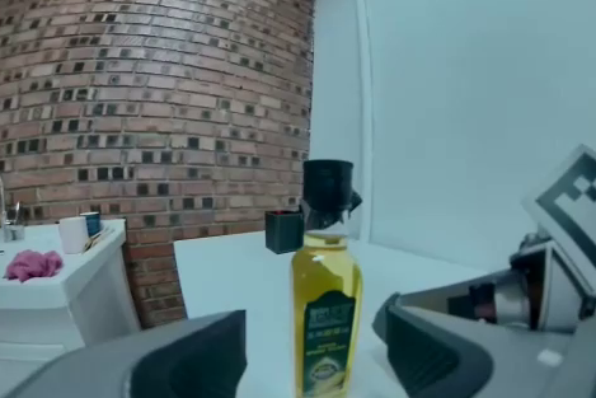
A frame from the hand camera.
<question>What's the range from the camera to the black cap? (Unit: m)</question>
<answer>0.109 metres.</answer>
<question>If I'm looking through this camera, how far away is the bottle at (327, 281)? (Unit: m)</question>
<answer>0.109 metres.</answer>
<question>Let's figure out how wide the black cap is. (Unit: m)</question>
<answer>0.028 metres.</answer>
